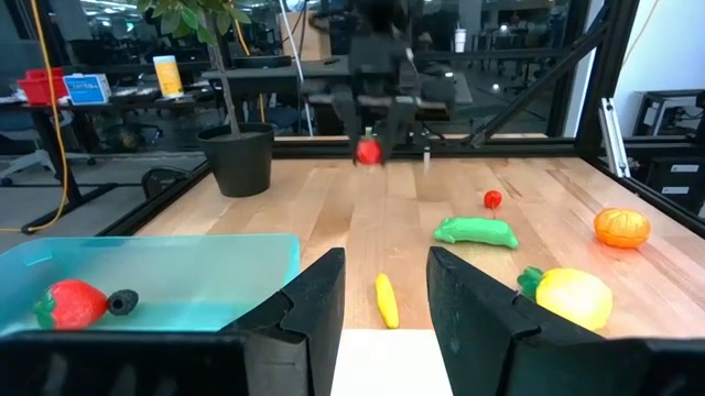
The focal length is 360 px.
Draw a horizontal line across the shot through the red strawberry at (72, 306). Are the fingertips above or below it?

above

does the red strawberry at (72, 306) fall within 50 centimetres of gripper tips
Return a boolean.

true

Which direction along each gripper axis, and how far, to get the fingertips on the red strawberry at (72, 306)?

left by 24.5 centimetres, then down by 12.5 centimetres, then forward by 14.7 centimetres

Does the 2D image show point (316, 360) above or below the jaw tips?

below

